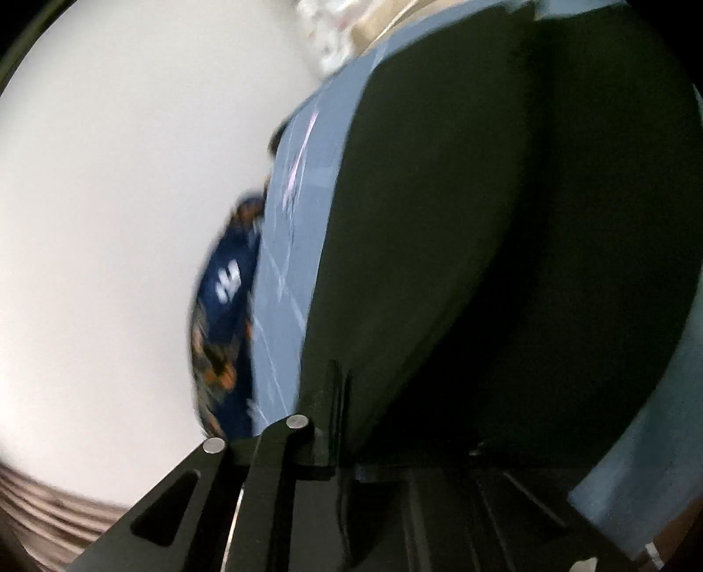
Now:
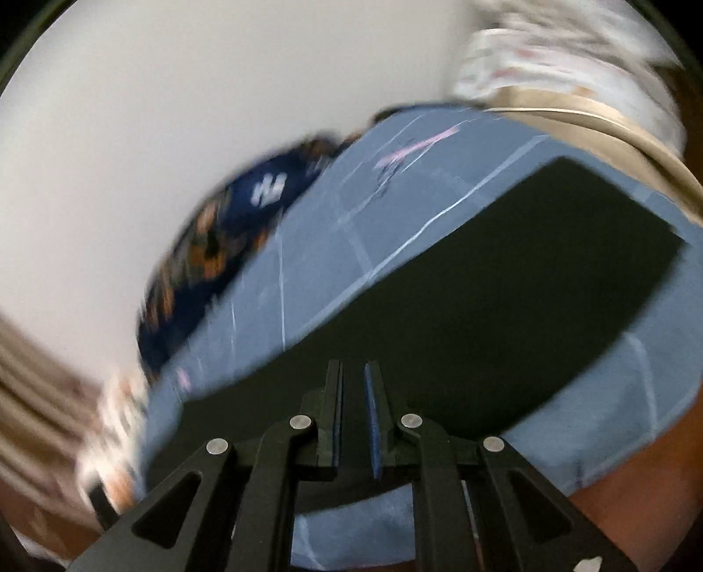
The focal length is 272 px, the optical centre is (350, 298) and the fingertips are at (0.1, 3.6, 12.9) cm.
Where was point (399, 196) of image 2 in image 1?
[300, 229]
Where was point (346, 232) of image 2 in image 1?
[287, 294]
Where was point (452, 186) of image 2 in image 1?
[329, 183]
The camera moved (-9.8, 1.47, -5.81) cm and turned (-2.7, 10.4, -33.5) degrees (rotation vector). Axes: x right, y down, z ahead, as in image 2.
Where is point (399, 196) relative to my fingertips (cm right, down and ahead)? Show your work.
In image 1: (300, 229)
Lens distortion: small
Without the rotation = (300, 229) rotated by (2.7, -10.4, 33.5) degrees = (302, 182)
Parallax in x = 302 - 399 = -97 px
Pixels from centre = 302 - 350 = -48 px
Depth = (focal length * move right - pixels from centre * move ahead) / parallax = (272 * (-9.8) - (-48) * (-5.81)) / (-97) = (-2665.6 - 278.88) / (-97) = -2944.48 / (-97) = 30.4 cm
Right of the camera ~ 5.8 cm
Down from the camera ~ -12.2 cm
From the fingertips = (right, down, depth) - fingertips = (5.8, -12.2, 30.4) - (0.1, 3.6, 12.9) = (5.7, -15.8, 17.5) cm
Between the fingers? no
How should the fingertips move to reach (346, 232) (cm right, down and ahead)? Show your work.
In image 1: (287, 294)
Lens distortion: small
Without the rotation = (287, 294) rotated by (2.7, -10.4, 33.5) degrees = (252, 230)
Parallax in x = 252 - 346 = -94 px
Pixels from centre = 252 - 350 = -98 px
Depth = (focal length * move right - pixels from centre * move ahead) / parallax = (272 * (-9.8) - (-98) * (-5.81)) / (-94) = (-2665.6 - 569.38) / (-94) = -3234.98 / (-94) = 34.4 cm
Right of the camera ~ -0.5 cm
Down from the camera ~ -8.7 cm
From the fingertips = (right, down, depth) - fingertips = (-0.5, -8.7, 34.4) - (0.1, 3.6, 12.9) = (-0.6, -12.3, 21.5) cm
Between the fingers? no
